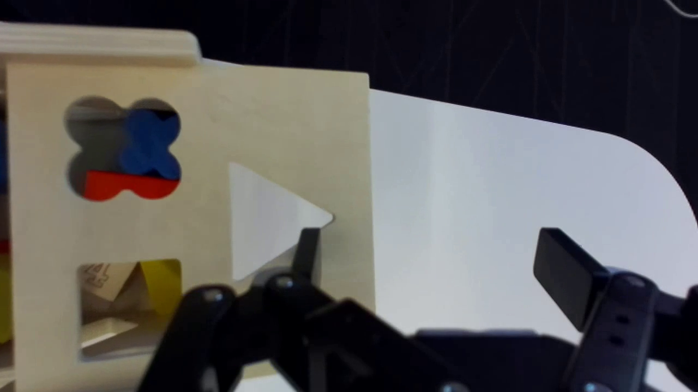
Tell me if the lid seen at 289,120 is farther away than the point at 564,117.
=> no
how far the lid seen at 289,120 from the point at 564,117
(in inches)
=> 53.8 inches
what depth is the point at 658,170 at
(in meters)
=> 0.394 meters
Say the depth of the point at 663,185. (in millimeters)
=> 396 millimeters
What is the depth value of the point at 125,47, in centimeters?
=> 14.1 centimeters
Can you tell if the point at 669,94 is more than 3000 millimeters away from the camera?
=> no
